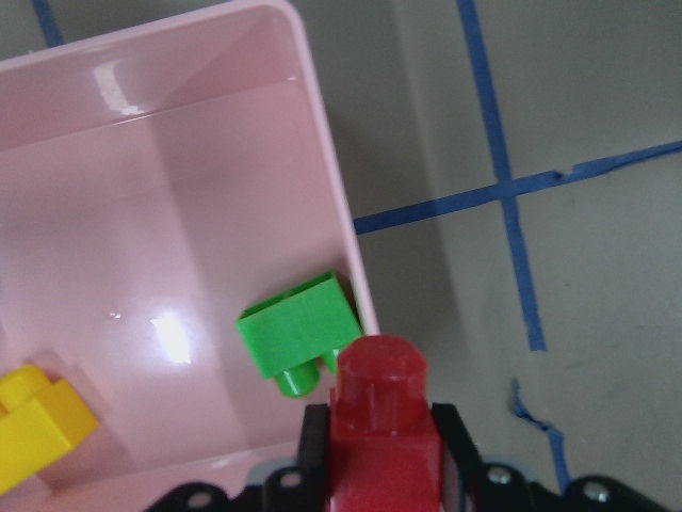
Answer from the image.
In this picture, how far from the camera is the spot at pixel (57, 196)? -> 305 mm
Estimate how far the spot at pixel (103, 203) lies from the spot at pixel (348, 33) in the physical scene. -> 180 mm
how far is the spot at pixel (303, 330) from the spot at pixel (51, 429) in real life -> 161 mm
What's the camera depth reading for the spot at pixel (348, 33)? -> 291 mm
